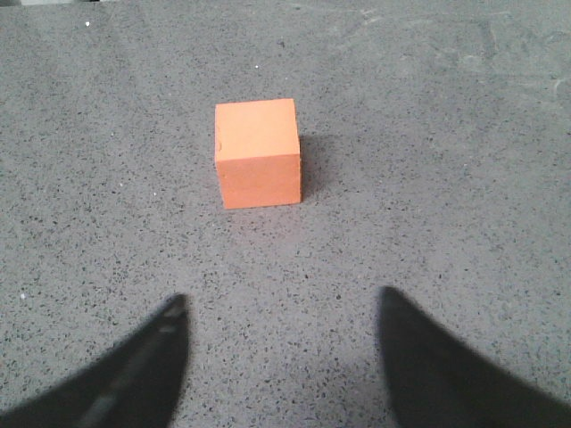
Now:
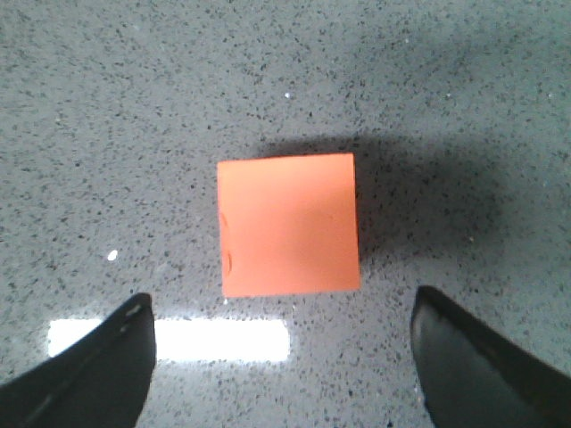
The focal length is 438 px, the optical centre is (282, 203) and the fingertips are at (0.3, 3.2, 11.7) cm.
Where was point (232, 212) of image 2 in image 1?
[223, 124]
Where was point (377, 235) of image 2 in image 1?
[319, 182]
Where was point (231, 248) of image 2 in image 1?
[221, 139]
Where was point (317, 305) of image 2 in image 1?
[279, 222]
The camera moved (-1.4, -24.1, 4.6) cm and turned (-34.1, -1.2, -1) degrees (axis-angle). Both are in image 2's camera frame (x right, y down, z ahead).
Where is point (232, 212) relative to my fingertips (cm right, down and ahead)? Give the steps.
In image 1: (223, 124)
Lens distortion: small
Corrected for the turn = (223, 124) rotated by (34.1, 1.2, 1) degrees = (217, -225)
Shift in y = -225 - 212 = -437 px
Pixels from centre = -225 - 203 = -428 px
Depth = (focal length · move down - pixels from centre · move ahead) / shift = (438 · (-24.1) - (-428) · 4.6) / (-437) = (-10555.8 - (-1968.8)) / (-437) = -8587 / (-437) = 19.6 cm
Right of the camera = (x - centre x) · depth / focal length = (232 - 282) · 19.6 / 438 = -2.2 cm
Down from the camera = (y - centre y) · depth / focal length = (212 - 203) · 19.6 / 438 = 0.4 cm
Offset = (right, down, depth) - fingertips = (-2.2, 0.4, 19.6) - (0.3, 3.2, 11.7) = (-2.5, -2.8, 7.9) cm
Between the fingers? no
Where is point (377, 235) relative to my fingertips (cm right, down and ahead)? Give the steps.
In image 1: (319, 182)
Lens distortion: small
Corrected for the turn = (319, 182) rotated by (34.1, 1.2, 1) degrees = (342, -125)
Shift in y = -125 - 235 = -360 px
Pixels from centre = -125 - 203 = -328 px
Depth = (focal length · move down - pixels from centre · move ahead) / shift = (438 · (-24.1) - (-328) · 4.6) / (-360) = (-10555.8 - (-1508.8)) / (-360) = -9047 / (-360) = 25.1 cm
Right of the camera = (x - centre x) · depth / focal length = (377 - 282) · 25.1 / 438 = 5.4 cm
Down from the camera = (y - centre y) · depth / focal length = (235 - 203) · 25.1 / 438 = 1.8 cm
Offset = (right, down, depth) - fingertips = (5.4, 1.8, 25.1) - (0.3, 3.2, 11.7) = (5.1, -1.4, 13.4) cm
Between the fingers? no
